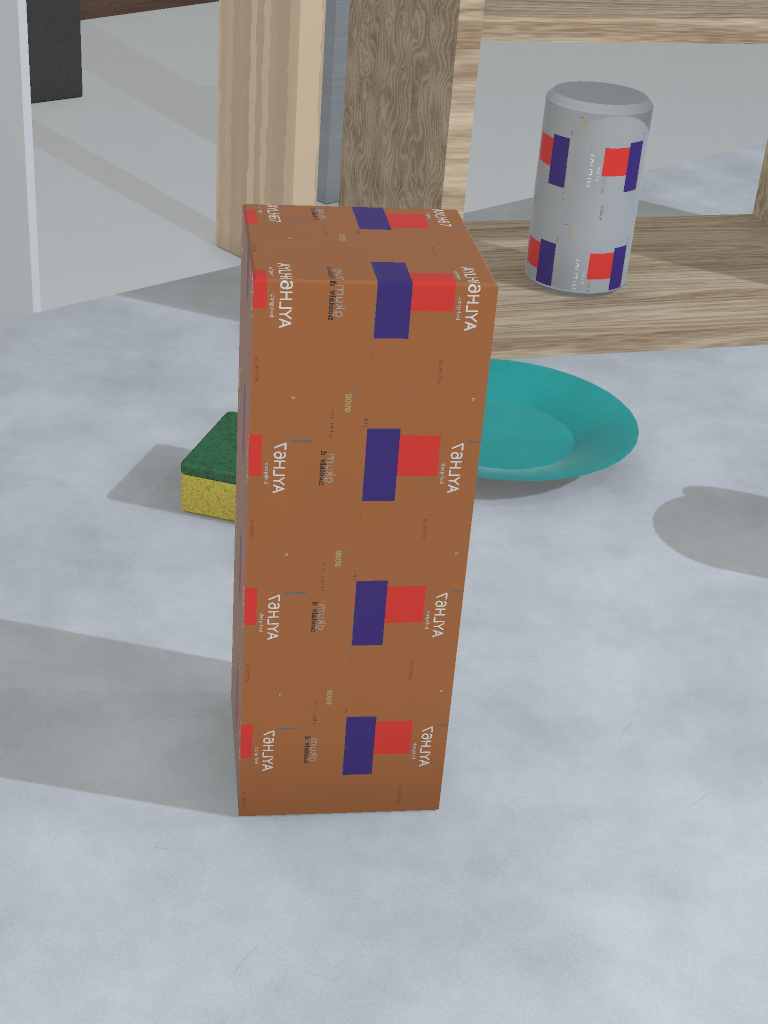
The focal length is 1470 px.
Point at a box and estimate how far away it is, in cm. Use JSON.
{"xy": [353, 500], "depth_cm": 45.1}
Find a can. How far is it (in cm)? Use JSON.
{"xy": [587, 187], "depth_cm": 89.7}
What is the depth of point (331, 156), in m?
3.156
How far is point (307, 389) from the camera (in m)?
0.430
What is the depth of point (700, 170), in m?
1.262
